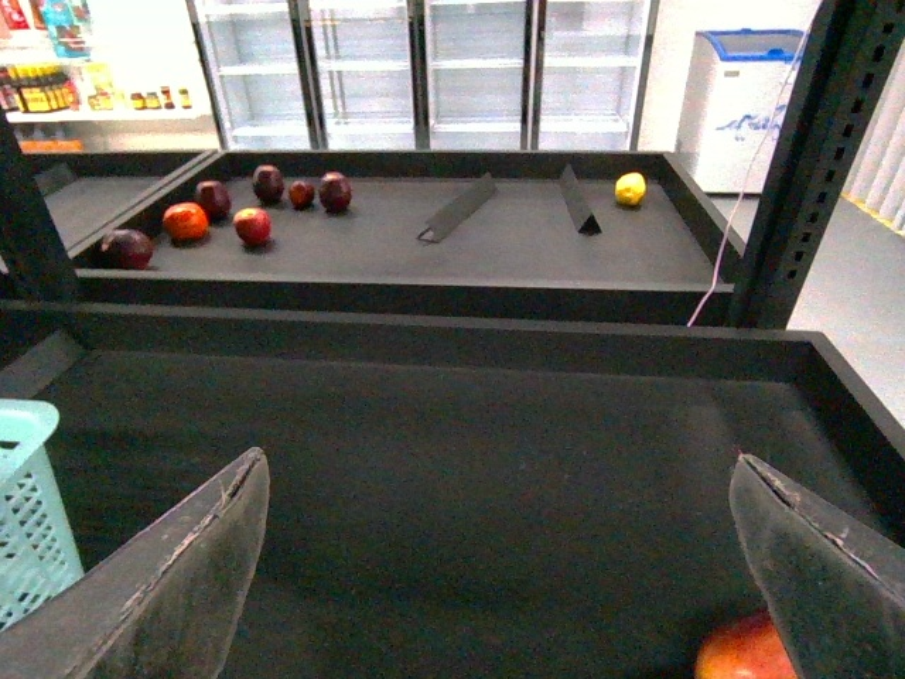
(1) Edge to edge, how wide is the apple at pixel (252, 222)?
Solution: 6.5 cm
